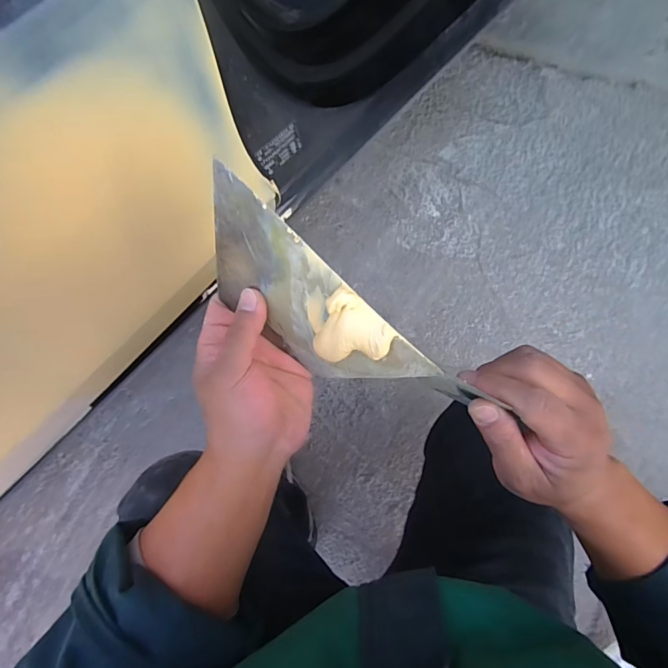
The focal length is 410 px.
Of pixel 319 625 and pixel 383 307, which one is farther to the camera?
pixel 383 307

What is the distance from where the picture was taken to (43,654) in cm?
27.0

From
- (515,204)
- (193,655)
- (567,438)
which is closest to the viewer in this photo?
(567,438)

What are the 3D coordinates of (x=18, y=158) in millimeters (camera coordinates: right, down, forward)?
(-215, -120, 282)

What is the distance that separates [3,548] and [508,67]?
159.0 centimetres

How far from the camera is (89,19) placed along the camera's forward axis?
0.248 meters

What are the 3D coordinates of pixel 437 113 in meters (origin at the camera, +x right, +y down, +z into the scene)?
(0.257, -0.546, 1.026)

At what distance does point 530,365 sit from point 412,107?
38.17 inches

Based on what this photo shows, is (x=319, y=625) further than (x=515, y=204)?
No

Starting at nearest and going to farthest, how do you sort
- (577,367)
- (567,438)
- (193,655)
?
(567,438) < (193,655) < (577,367)

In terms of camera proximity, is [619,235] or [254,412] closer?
[254,412]

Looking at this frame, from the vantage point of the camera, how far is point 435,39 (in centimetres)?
67.3

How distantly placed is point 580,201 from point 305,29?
0.716 m

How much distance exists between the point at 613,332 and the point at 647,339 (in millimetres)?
68

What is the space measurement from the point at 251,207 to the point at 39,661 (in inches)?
12.64

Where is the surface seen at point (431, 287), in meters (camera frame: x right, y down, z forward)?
(0.212, -0.103, 0.906)

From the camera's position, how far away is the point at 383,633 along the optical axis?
10.84 inches

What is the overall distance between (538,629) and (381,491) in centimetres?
54.0

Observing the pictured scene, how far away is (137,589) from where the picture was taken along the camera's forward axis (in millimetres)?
267

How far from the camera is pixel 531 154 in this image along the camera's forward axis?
3.210 feet

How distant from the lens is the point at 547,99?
1020 mm

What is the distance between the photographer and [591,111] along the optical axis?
100.6 cm

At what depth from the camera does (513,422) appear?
269 millimetres
